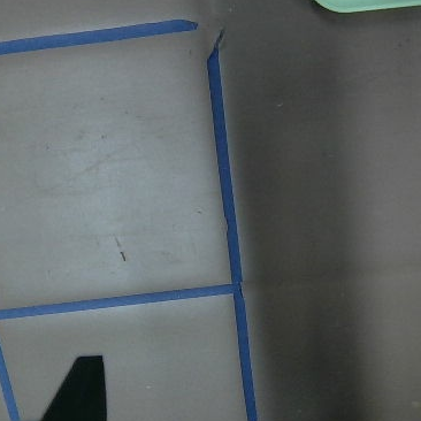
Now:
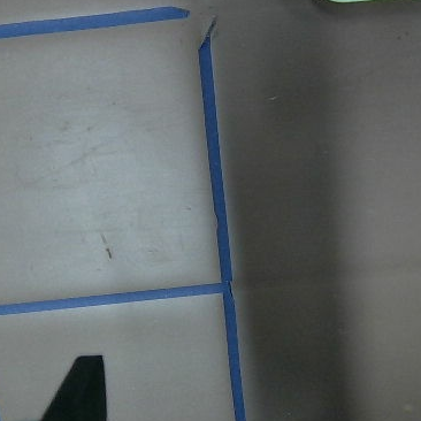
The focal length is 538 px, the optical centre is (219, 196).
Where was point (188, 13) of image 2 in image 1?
[196, 25]
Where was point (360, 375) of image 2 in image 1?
[368, 373]
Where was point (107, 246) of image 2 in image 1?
[121, 250]
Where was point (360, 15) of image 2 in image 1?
[362, 24]
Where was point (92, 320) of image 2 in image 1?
[107, 321]
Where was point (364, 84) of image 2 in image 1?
[367, 90]
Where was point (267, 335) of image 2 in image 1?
[277, 334]
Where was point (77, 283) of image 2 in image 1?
[93, 286]
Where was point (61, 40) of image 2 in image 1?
[76, 53]
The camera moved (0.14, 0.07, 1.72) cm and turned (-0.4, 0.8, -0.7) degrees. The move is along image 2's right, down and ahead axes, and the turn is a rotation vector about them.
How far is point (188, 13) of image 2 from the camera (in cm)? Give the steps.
Same point in image 1: (196, 25)
Lens distortion: small
With the camera's turn undone = (196, 25) rotated by (0.4, -0.8, 0.7) degrees = (191, 20)
Parallax in y = 20 - 13 = 7 px, too small to triangulate
Estimated depth ≈ 42.6 cm
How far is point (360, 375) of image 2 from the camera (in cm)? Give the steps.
Same point in image 1: (368, 373)
Lens distortion: small
With the camera's turn undone = (368, 373) rotated by (0.4, -0.8, 0.7) degrees = (357, 370)
Parallax in y = 370 - 375 = -5 px, too small to triangulate
Estimated depth ≈ 52.8 cm
